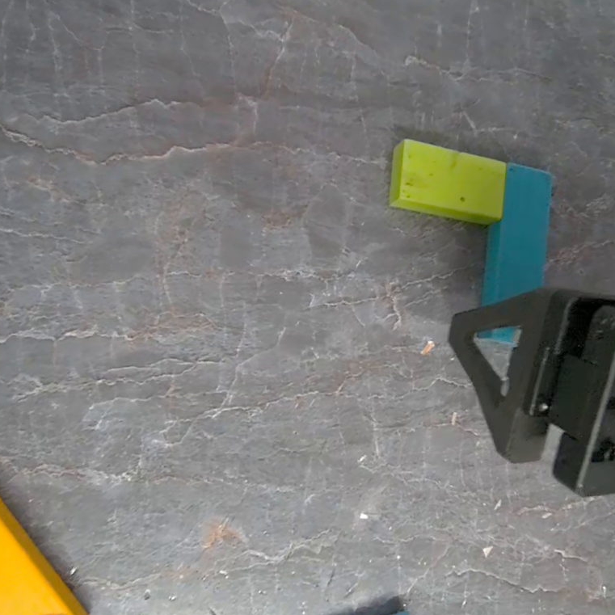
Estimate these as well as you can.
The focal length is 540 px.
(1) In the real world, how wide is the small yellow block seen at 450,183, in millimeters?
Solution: 33 millimeters.
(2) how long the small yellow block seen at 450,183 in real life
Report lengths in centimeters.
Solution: 6.3 centimeters.
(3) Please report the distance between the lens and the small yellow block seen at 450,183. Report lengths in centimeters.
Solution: 28.1 centimeters.
